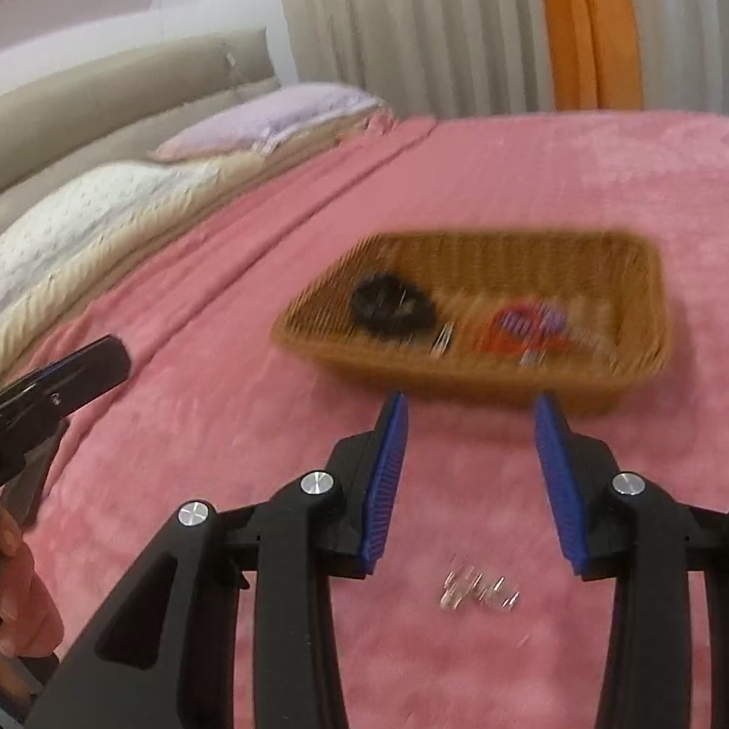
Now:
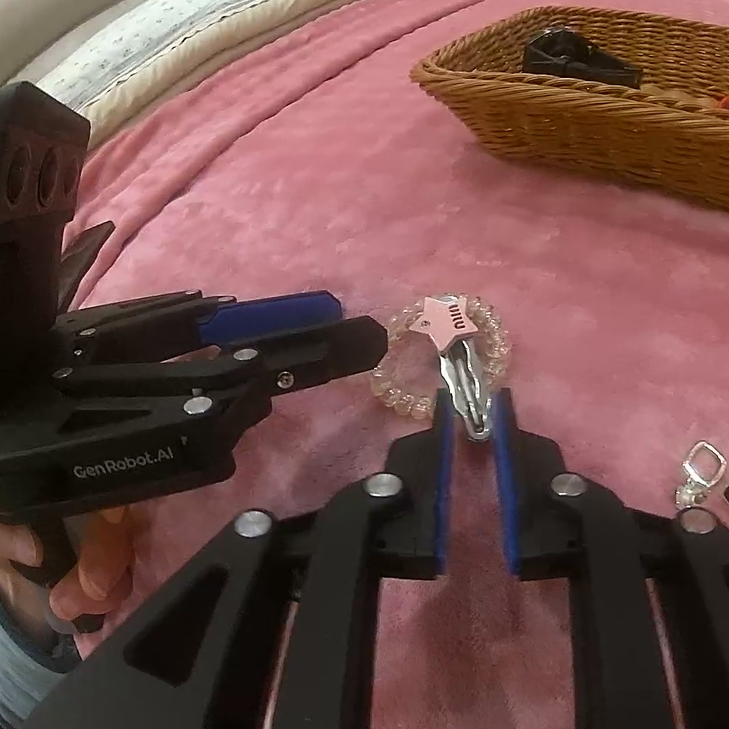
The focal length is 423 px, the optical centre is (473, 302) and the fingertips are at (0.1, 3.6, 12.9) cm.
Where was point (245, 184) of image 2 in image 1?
[170, 400]
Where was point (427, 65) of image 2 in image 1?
[280, 327]
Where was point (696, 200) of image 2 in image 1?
[471, 401]
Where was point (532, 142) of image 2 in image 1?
[359, 374]
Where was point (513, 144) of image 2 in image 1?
[348, 374]
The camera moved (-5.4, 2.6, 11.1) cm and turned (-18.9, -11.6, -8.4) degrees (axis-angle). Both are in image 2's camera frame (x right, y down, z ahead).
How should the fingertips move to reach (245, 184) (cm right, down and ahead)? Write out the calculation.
Same point in image 1: (170, 400)
Lens distortion: too large to triangulate
Depth: about 28.3 cm
Right of the camera: about -17.6 cm
Down from the camera: about -9.2 cm
Offset = (right, down, depth) - fingertips = (-17.6, -9.2, 28.3) - (0.1, 3.6, 12.9) = (-17.7, -12.8, 15.4) cm
Would the fingertips close on that exact spot? no
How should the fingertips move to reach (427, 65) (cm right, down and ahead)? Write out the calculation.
Same point in image 1: (280, 327)
Lens distortion: too large to triangulate
Depth: about 20.3 cm
Right of the camera: about -2.5 cm
Down from the camera: about -12.9 cm
Offset = (right, down, depth) - fingertips = (-2.5, -12.9, 20.3) - (0.1, 3.6, 12.9) = (-2.6, -16.5, 7.4) cm
Would the fingertips close on that exact spot? no
